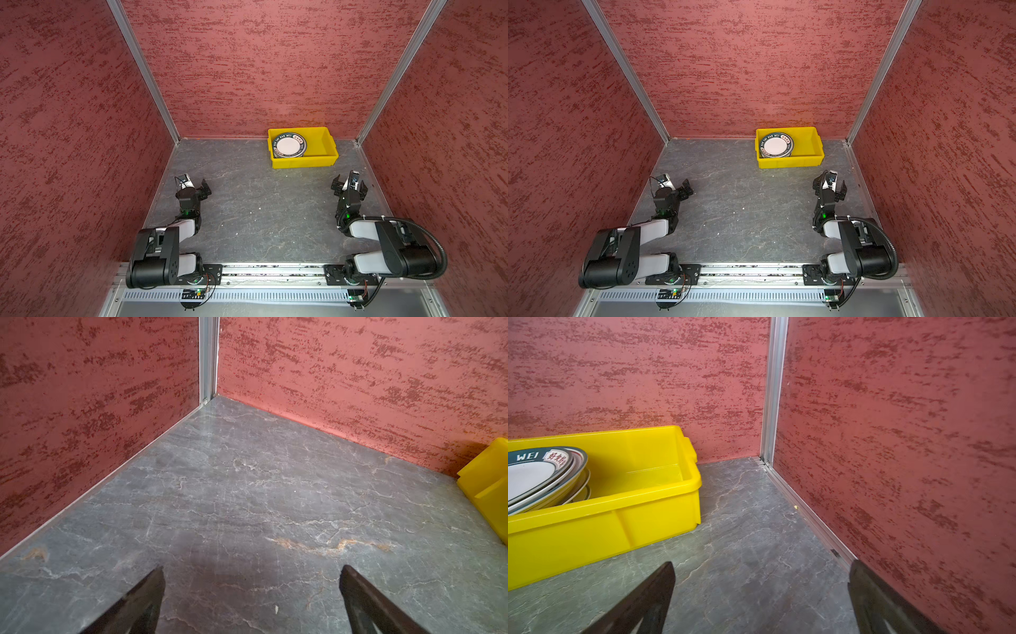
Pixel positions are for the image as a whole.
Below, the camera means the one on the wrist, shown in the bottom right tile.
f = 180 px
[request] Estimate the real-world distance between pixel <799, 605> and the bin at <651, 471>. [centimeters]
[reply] 39.4 cm.
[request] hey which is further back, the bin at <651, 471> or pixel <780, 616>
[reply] The bin at <651, 471>.
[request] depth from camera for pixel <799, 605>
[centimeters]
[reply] 21.7 cm.
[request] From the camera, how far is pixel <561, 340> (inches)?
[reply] 11.8 in.
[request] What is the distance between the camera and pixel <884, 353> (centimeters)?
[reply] 25.8 cm.
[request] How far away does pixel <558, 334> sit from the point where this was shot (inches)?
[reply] 11.7 in.
